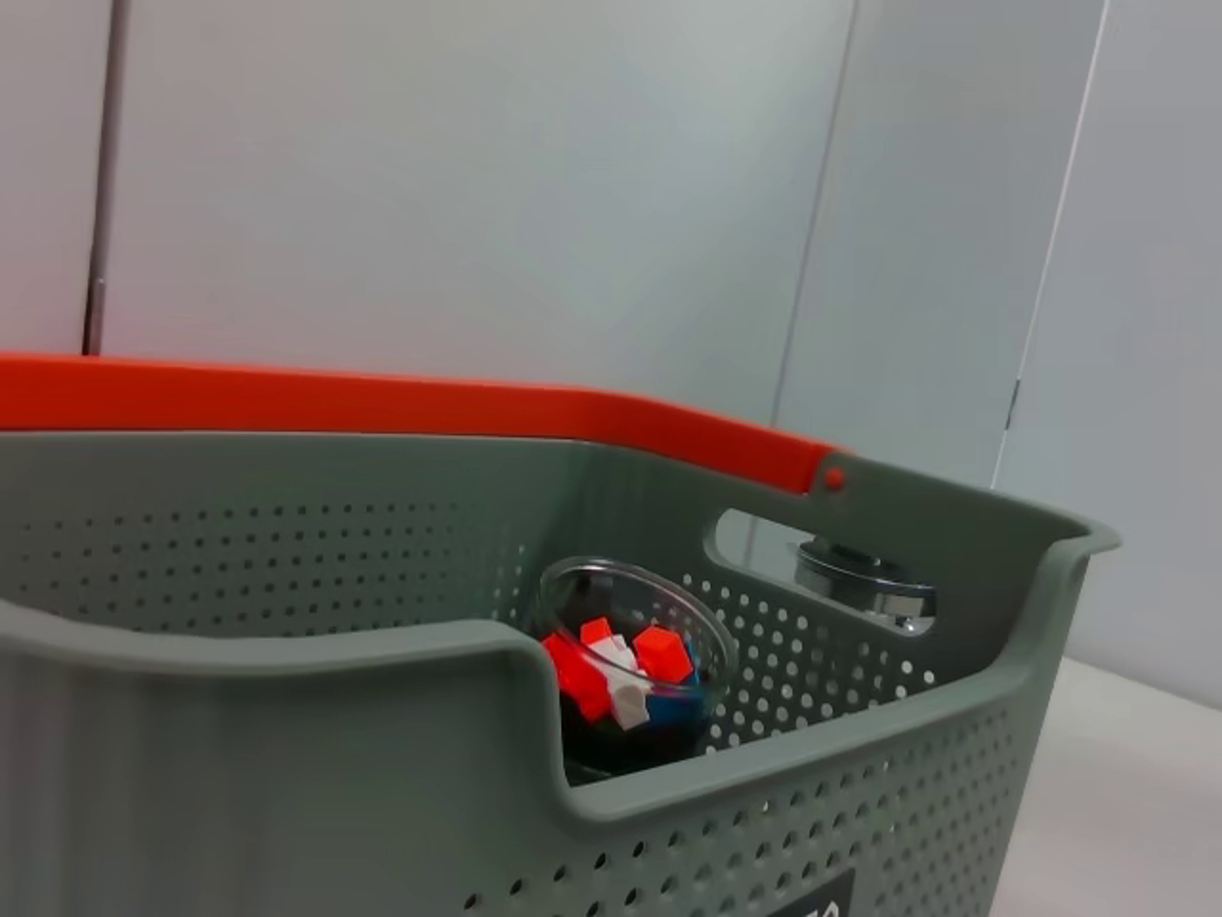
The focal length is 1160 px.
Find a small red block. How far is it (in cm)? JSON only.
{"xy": [659, 648], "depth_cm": 40.2}
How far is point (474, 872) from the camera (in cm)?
20.1
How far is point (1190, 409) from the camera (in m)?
0.886
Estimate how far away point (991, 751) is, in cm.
34.9
